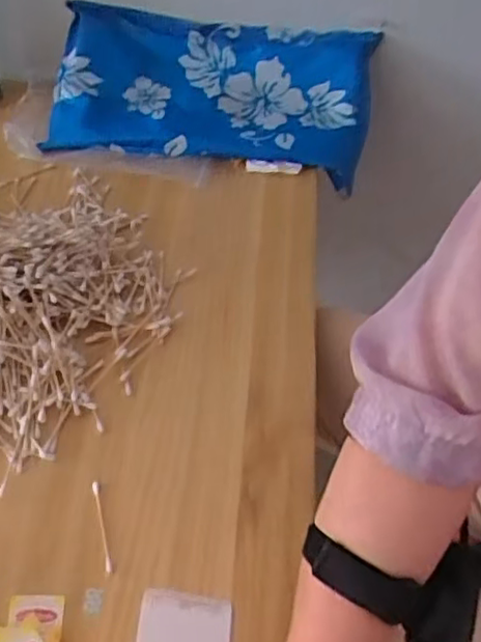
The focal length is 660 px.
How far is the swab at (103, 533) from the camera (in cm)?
48.9
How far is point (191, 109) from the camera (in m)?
0.651
